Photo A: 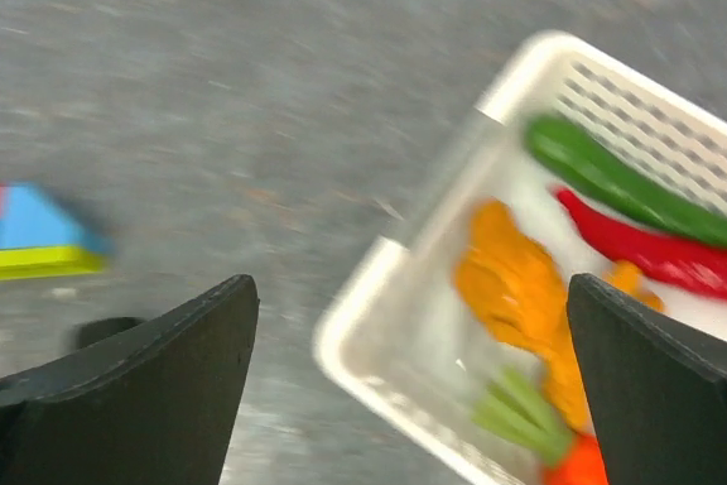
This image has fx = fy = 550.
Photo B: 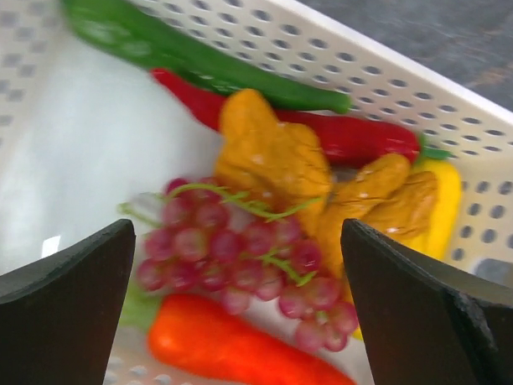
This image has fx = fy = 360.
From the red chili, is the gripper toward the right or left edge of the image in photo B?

Left

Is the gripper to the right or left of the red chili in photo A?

Left

